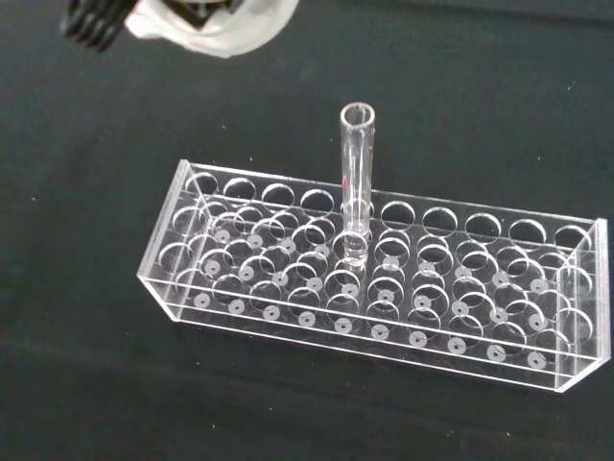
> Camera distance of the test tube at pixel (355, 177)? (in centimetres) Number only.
30.3
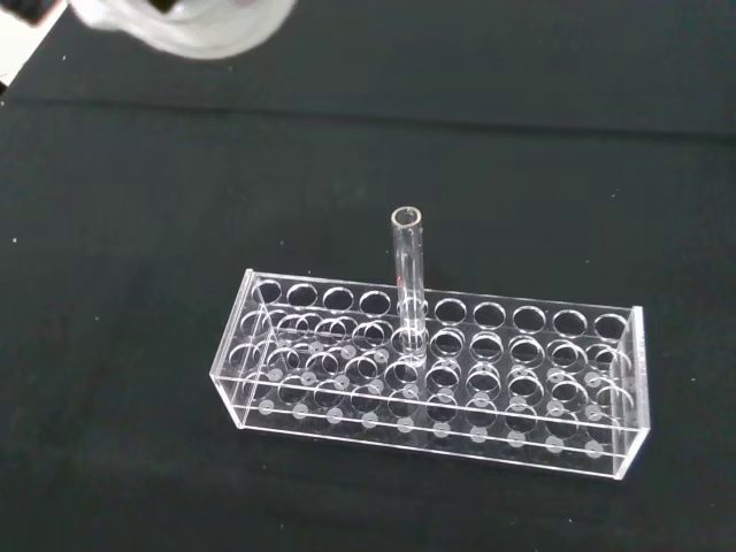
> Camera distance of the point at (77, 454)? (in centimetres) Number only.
47.0
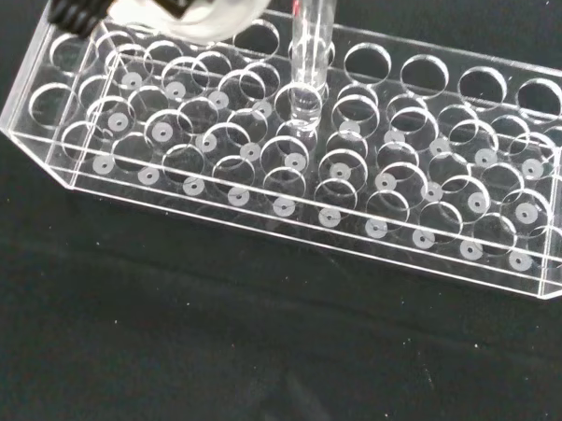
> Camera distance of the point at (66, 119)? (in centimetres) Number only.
26.2
